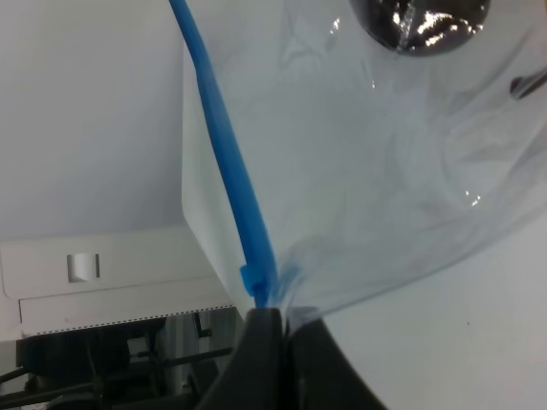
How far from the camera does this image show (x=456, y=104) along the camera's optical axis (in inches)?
10.44

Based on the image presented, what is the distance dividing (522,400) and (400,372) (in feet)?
0.287

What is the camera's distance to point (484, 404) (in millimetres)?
272

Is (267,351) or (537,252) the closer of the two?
(267,351)

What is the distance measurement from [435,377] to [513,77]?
0.155 metres

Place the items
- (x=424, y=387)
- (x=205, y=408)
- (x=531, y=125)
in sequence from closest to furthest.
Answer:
1. (x=205, y=408)
2. (x=531, y=125)
3. (x=424, y=387)

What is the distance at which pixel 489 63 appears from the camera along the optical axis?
248 mm

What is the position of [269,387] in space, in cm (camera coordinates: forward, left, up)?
(8.7, 0.1, -2.7)

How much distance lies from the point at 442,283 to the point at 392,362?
0.071 metres

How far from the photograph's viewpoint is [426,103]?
0.303 m

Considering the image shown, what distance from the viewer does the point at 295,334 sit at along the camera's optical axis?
0.342 ft

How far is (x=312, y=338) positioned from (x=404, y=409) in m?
0.255

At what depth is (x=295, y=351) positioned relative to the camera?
0.320 feet

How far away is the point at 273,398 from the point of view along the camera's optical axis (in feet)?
0.282

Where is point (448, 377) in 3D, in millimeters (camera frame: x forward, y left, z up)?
(294, -87, -86)

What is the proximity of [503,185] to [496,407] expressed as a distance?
0.101m

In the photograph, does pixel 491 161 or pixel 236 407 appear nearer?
pixel 236 407

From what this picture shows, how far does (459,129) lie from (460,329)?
0.095m

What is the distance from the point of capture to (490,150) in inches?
9.84

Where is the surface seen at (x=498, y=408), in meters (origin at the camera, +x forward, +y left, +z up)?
(0.264, -0.100, -0.091)

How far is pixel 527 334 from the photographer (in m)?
0.245

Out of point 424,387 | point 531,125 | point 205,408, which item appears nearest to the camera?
point 205,408

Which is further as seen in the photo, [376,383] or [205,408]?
[376,383]
